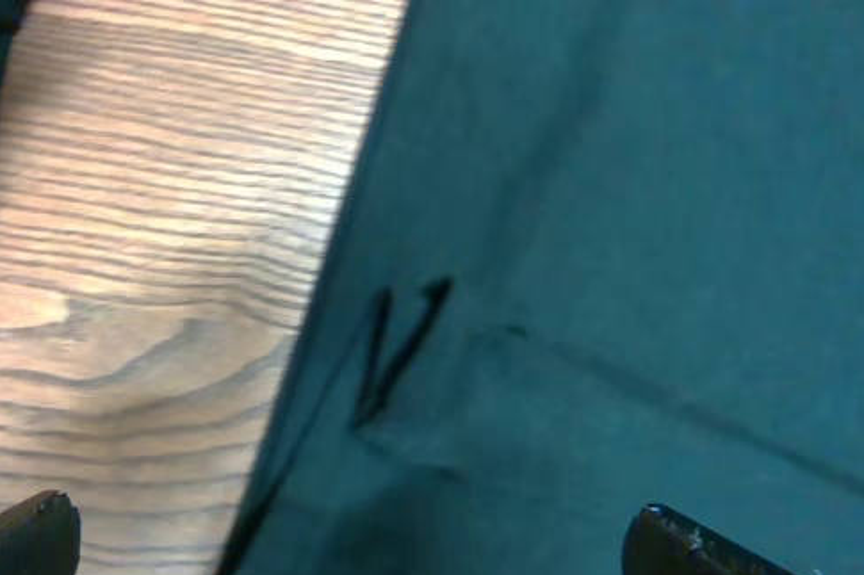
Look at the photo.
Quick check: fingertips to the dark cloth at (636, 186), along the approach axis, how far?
Approx. 0.121m

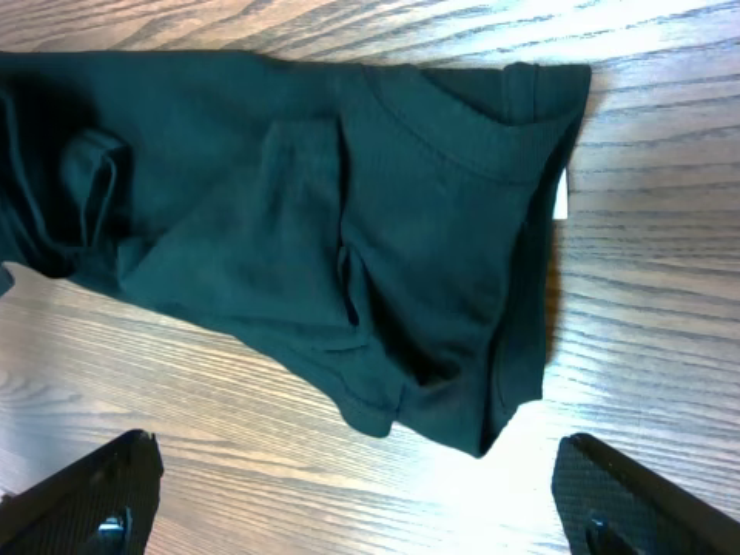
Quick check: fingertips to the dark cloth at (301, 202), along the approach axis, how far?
Approx. 0.156m

